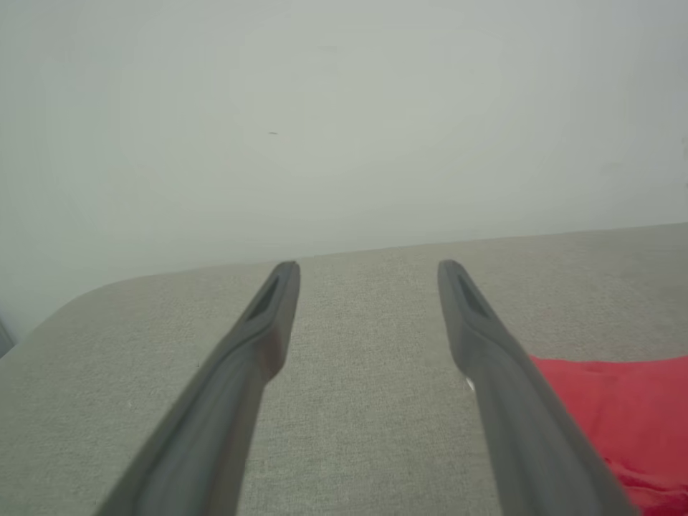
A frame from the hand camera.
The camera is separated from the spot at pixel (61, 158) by 62 cm.
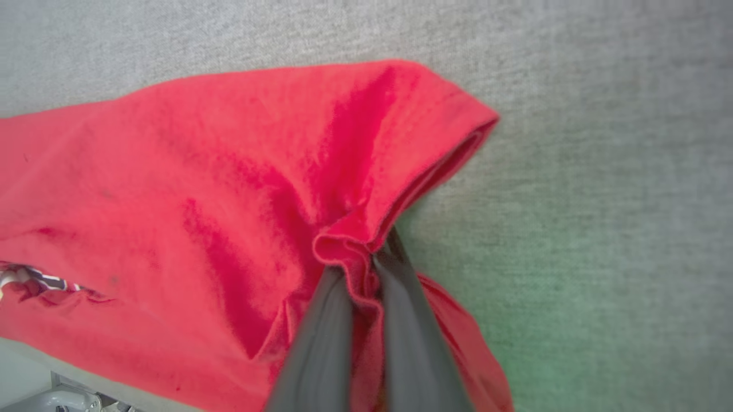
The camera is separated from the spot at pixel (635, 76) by 7 cm.
